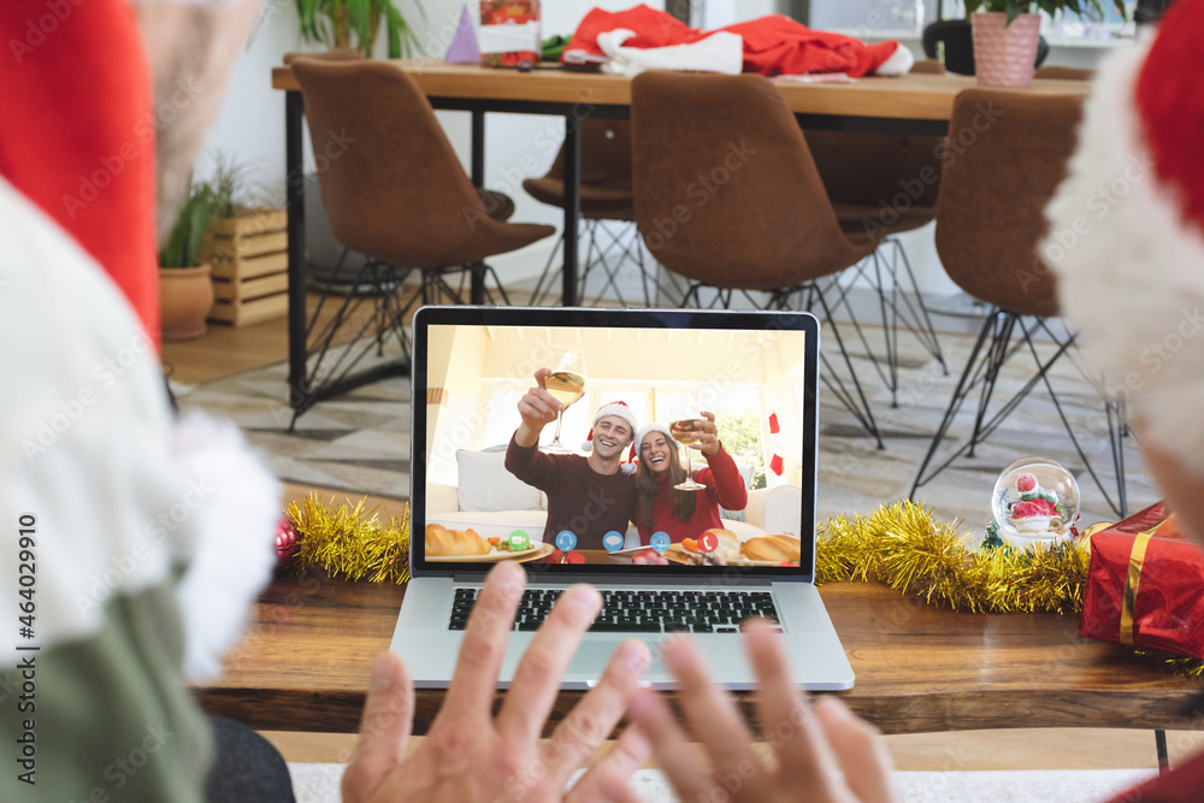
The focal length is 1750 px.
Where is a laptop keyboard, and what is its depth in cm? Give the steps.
Pixel: (641, 610)
Edges: (453, 608), (775, 610)
Size in the image = sqrt((775 - 453)^2 + (610 - 608)^2) = 322 px
Actual size ≈ 27.4 cm
Depth = focal length * actual size / size in the image = 1750 * 27.4 / 322 = 148.9 cm
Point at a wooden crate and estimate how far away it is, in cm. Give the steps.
Pixel: (248, 267)
Edges: (246, 325), (252, 213)
Size in the image = sqrt((252 - 246)^2 + (325 - 213)^2) = 112 px
Actual size ≈ 28.2 cm
Depth = focal length * actual size / size in the image = 1750 * 28.2 / 112 = 440.6 cm
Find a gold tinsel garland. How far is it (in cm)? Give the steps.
Pixel: (948, 564)
Edges: (820, 539), (1082, 588)
Size in the image = sqrt((1082 - 820)^2 + (588 - 539)^2) = 267 px
Actual size ≈ 23.7 cm
Depth = focal length * actual size / size in the image = 1750 * 23.7 / 267 = 155.3 cm
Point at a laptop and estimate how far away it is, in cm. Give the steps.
Pixel: (626, 562)
Edges: (413, 454), (814, 515)
Size in the image = sqrt((814 - 413)^2 + (515 - 454)^2) = 406 px
Actual size ≈ 36.2 cm
Depth = focal length * actual size / size in the image = 1750 * 36.2 / 406 = 156.0 cm
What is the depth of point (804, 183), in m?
2.855
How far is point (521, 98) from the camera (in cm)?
305.4
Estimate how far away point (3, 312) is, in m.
0.825
